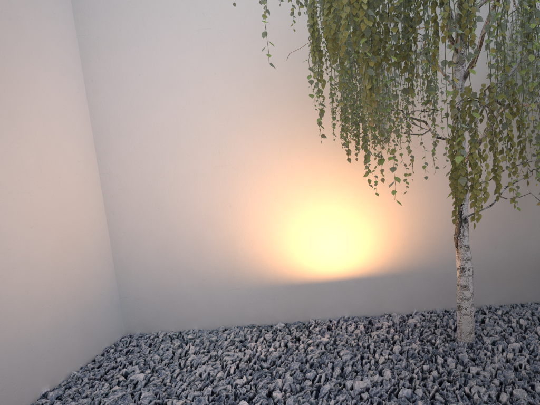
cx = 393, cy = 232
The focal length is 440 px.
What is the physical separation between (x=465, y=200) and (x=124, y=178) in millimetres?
2294

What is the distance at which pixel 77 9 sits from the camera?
2811 millimetres

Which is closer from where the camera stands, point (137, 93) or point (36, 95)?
point (36, 95)

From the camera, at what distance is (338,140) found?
3033 millimetres

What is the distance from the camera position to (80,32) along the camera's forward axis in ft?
9.30

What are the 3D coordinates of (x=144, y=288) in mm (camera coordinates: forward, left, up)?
(3143, 1769, -399)

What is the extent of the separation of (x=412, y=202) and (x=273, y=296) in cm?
119

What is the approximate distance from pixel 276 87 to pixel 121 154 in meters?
1.13

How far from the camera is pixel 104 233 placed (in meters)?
3.02

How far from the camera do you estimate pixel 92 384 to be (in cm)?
250

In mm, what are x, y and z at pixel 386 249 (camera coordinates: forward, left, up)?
(3181, 55, -123)

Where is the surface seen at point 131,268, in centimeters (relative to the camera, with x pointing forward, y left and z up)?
(311, 185, -25)

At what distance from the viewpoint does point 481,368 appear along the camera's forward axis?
2.39 meters

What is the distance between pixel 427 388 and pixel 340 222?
4.49 ft

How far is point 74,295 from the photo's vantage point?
2684 mm

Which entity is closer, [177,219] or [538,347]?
[538,347]

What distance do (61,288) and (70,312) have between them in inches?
6.3

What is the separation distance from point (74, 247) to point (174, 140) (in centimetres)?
89

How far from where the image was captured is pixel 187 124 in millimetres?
2965

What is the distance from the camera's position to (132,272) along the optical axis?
10.2 ft

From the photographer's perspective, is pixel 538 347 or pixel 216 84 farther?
pixel 216 84
